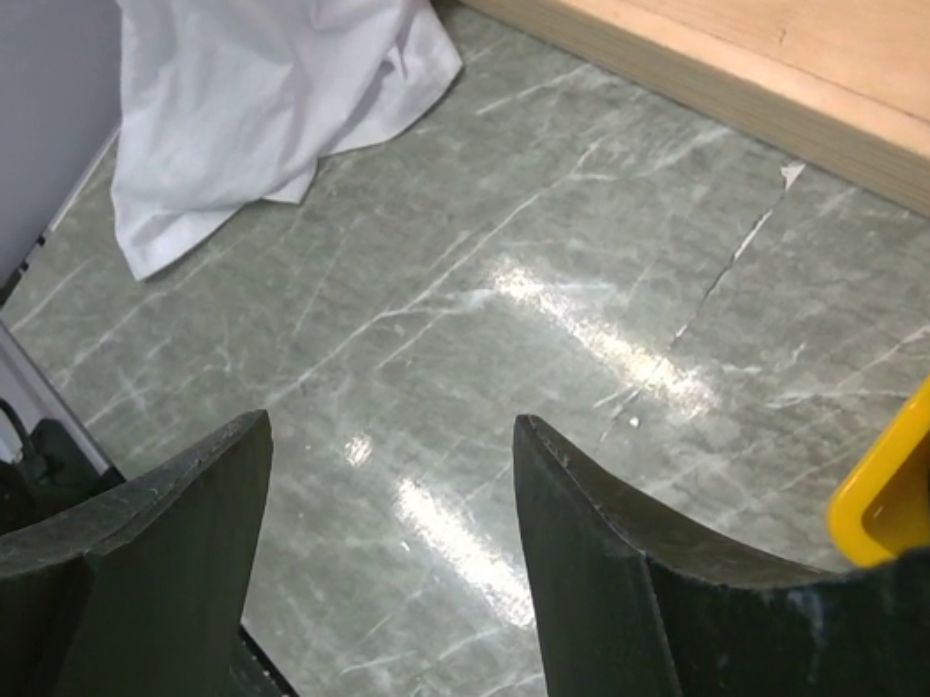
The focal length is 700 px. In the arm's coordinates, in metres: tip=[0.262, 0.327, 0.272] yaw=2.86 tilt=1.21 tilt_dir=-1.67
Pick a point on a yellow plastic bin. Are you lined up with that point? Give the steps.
Yellow plastic bin: pixel (879, 516)
Where the gripper would land if lowered vertically: (614, 504)
Offset right in the picture ~ 0.117 m
Offset up in the picture ~ -0.011 m
Picture right, in the arm's axes = (cos(yaw), sin(yaw)) = (cos(2.86), sin(2.86)) = (-0.961, 0.278)
Picture up, in the arm's axes = (-sin(yaw), cos(yaw)) = (-0.278, -0.961)
Move = offset right * picture right + offset up * picture up = 0.117 * (-0.961, 0.278) + (-0.011) * (-0.278, -0.961) = (-0.109, 0.043) m
Target = tip + move = (0.262, 0.327) + (-0.109, 0.043) = (0.153, 0.370) m
Distance to move = sqrt((-0.109)**2 + 0.043**2) = 0.117 m
Lined up (within 0.02 m)? 0.117 >= 0.02, so no
